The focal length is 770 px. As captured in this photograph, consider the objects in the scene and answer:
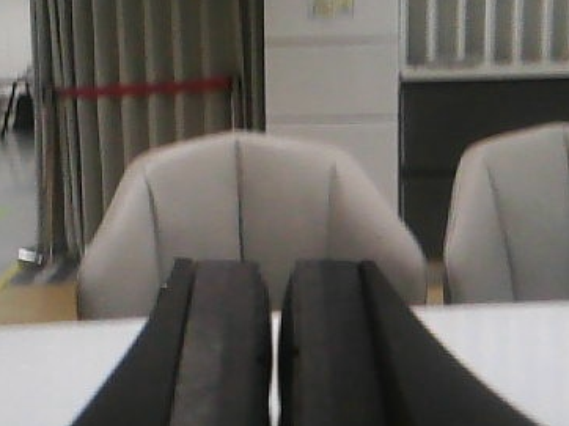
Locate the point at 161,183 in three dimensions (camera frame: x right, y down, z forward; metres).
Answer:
(-0.184, -0.044, 1.144)

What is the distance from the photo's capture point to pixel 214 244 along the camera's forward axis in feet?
3.83

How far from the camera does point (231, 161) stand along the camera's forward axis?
1195 mm

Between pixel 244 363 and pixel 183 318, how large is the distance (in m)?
0.01

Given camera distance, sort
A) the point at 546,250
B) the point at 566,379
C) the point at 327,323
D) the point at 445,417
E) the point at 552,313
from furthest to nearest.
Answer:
the point at 546,250
the point at 552,313
the point at 566,379
the point at 327,323
the point at 445,417

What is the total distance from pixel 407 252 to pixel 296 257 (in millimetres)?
171

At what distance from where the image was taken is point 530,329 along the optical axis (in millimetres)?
830

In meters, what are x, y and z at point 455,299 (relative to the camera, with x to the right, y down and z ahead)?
(0.241, 0.121, 1.116)

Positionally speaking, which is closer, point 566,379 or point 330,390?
point 330,390

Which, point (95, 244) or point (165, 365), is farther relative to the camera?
point (95, 244)

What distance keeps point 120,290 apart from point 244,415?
1000 mm

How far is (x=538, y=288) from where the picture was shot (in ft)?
3.94

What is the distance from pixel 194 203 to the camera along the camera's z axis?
1159mm

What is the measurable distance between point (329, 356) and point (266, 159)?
1.10 meters

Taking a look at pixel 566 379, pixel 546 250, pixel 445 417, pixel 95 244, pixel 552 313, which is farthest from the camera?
pixel 546 250

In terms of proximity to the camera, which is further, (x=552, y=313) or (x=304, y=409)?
(x=552, y=313)

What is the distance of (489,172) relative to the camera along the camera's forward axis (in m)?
1.21

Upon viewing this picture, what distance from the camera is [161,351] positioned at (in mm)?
90

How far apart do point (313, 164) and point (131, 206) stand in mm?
283

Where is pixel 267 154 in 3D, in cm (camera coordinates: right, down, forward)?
(-2.6, -9.0, 119.3)

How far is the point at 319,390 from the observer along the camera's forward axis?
90 millimetres

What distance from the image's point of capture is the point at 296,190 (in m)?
1.18

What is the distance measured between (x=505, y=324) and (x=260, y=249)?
43.6 centimetres
